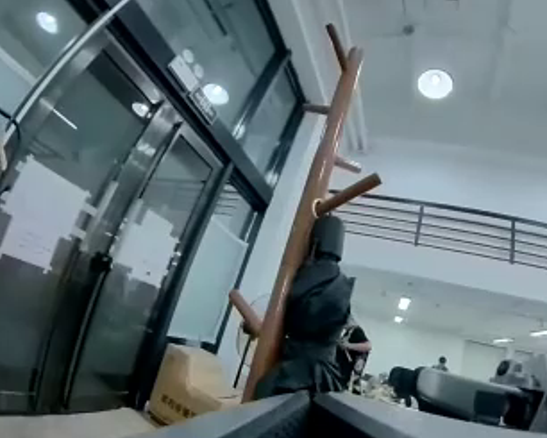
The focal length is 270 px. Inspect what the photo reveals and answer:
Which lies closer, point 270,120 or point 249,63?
point 249,63

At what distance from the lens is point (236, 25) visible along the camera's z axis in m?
2.632

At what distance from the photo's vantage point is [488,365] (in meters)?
4.917

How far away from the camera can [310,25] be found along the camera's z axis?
10.105 ft

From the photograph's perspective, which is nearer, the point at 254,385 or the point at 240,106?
the point at 254,385

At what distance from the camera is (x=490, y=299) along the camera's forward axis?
3.044 m

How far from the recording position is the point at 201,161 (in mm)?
2410

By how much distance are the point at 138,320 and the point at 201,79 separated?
199.2cm

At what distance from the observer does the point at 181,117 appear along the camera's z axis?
2.129 meters

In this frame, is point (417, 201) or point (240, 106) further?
point (417, 201)

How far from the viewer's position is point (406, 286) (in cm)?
381.6

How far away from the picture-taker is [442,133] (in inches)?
171.23

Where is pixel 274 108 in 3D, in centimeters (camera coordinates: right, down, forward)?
(-0.4, -145.0, 349.1)

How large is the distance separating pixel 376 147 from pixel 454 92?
162.3cm

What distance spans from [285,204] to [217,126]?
1.239 m

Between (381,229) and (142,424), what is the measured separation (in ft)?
12.407

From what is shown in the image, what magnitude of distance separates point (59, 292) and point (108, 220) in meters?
0.552

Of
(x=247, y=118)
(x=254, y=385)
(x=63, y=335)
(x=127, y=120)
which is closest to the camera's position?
(x=254, y=385)

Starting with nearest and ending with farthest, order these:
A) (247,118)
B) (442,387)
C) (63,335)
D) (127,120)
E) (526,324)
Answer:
(442,387)
(63,335)
(127,120)
(247,118)
(526,324)

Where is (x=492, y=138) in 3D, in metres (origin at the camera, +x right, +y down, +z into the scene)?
(3.792, -1.586, 3.906)

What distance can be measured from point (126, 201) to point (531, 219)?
16.495 ft

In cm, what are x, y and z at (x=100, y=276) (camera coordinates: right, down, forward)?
(-117.1, 34.8, 165.5)

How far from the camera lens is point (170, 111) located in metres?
2.034
